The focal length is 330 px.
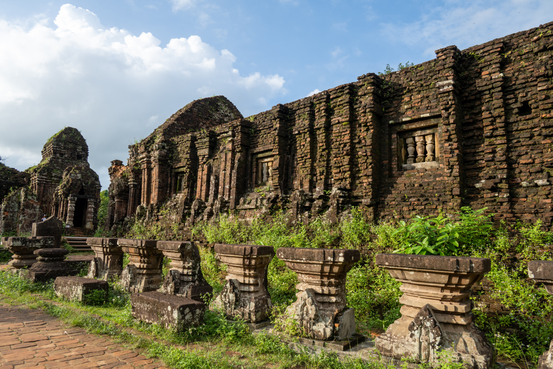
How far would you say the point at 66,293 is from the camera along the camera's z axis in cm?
622

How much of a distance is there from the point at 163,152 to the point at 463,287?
15691 mm

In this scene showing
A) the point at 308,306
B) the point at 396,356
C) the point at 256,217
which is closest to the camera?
the point at 396,356

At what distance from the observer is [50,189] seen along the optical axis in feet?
75.8

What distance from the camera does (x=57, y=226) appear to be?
12133mm

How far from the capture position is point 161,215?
50.6ft

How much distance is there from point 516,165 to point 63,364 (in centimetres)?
859

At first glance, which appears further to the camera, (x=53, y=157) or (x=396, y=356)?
(x=53, y=157)

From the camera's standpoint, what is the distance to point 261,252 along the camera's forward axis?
168 inches

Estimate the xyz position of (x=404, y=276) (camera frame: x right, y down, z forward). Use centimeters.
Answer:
(121, 87, 311)

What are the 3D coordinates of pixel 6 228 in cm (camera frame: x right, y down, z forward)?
(-1615, 265, 1969)

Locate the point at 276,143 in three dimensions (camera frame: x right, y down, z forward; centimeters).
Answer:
(-1, -143, 1159)

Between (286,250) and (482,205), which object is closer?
(286,250)

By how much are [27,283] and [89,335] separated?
13.9 ft

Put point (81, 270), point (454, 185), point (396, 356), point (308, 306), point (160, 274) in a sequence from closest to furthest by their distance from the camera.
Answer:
1. point (396, 356)
2. point (308, 306)
3. point (160, 274)
4. point (454, 185)
5. point (81, 270)

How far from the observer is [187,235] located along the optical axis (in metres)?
12.8

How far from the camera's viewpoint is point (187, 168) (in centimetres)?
1546

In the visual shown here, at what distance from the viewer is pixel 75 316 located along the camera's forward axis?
4809mm

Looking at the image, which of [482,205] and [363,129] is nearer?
[482,205]

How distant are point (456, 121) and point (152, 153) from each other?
14.2m

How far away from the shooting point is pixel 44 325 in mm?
4656

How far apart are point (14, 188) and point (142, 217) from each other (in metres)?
13.4

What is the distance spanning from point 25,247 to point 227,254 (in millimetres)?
7154
